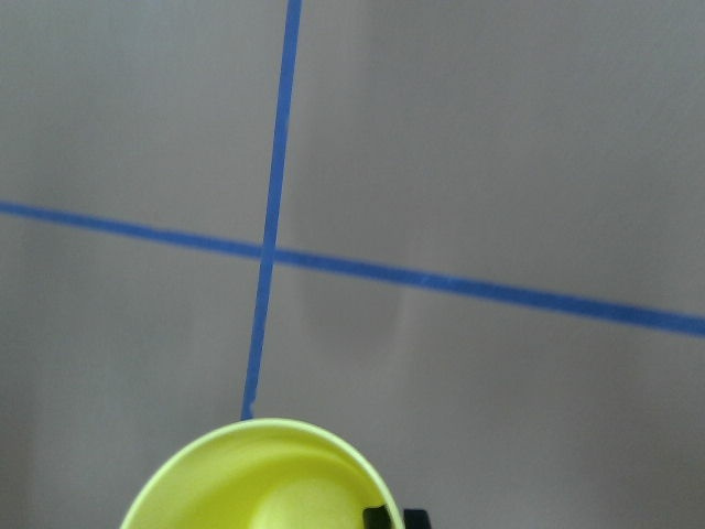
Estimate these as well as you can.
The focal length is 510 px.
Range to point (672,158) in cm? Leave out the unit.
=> 24.7
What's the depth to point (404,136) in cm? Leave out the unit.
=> 29.5
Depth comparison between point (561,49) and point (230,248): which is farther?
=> point (230,248)
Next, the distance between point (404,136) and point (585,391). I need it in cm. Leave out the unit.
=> 17.2
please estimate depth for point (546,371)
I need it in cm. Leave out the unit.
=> 27.5
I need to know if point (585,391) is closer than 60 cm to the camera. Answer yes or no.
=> yes
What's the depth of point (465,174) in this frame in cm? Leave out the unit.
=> 28.4
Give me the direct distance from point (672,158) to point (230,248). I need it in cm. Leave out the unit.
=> 26.1
